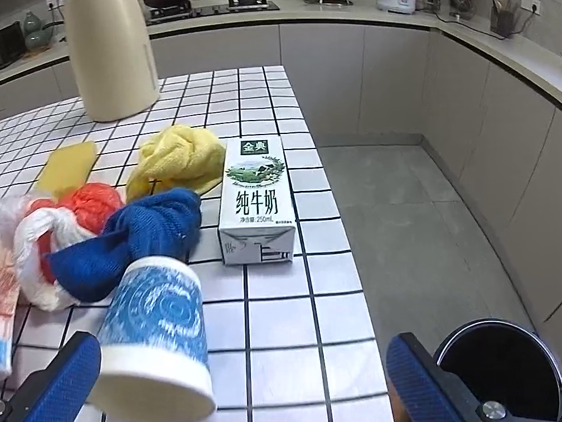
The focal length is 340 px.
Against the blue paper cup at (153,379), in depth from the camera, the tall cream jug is farther.
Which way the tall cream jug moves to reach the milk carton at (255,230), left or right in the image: right.
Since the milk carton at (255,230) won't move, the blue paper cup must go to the right in the image to meet it.
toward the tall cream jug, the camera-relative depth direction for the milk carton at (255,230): farther
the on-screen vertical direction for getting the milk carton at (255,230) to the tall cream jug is up
